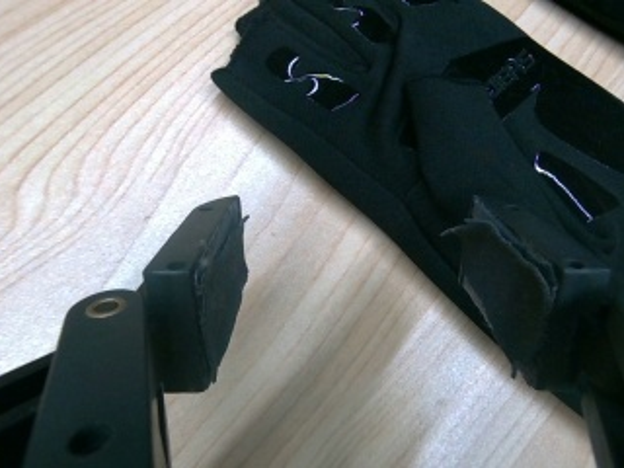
[request] how far the glove at pixel (498, 117) from the surface at (100, 43)
[reply] 13.6 centimeters
[request] The glove at pixel (498, 117) is less than 30 centimeters from camera, true? Return a boolean.
[reply] true
[request] Work out how far the surface at (420, 63) is from the surface at (139, 158).
[reply] 9.9 centimeters
[request] Estimate depth: the surface at (160, 268).
[reply] 7.3 centimeters
[request] Tell me how far it is between the surface at (246, 309) and the surface at (82, 65).
[reply] 9.9 centimeters
[request] Is the camera closer to the surface at (100, 43) than to the surface at (14, 199)? Return a boolean.
[reply] false
